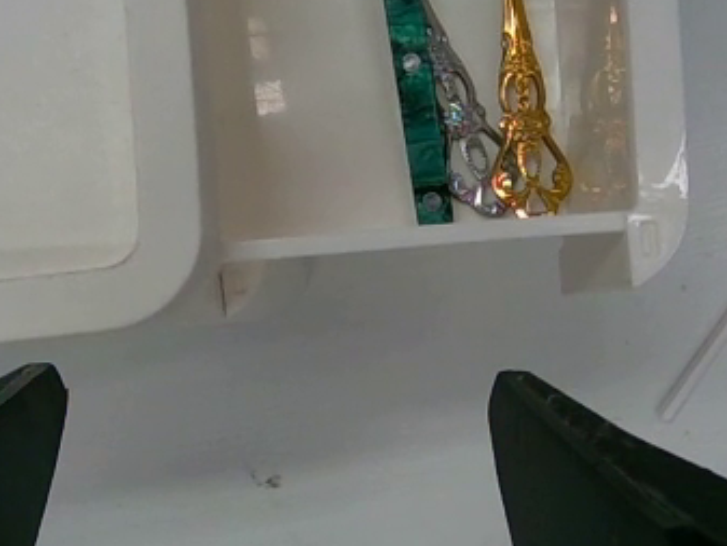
Question: Of the point at column 309, row 9 and the point at column 611, row 417, which lies nearer to the camera?
Answer: the point at column 309, row 9

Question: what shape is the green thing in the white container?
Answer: a long, flat, straight strip

Question: Estimate how far from the lens the spot located at column 516, row 18 is.
Answer: about 11.1 inches

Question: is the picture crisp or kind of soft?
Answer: it's a bit soft and grainy, without much fine detail.

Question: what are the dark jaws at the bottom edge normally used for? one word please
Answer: gripping

Question: The spot located at column 275, row 18 vs the point at column 111, row 303: how much deeper into the scene is the first?
Answer: about 3.6 inches

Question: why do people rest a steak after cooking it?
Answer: so it keeps its juices

Question: how far away is the point at column 449, row 534 from the spot located at column 275, row 18
Answer: about 10.9 inches

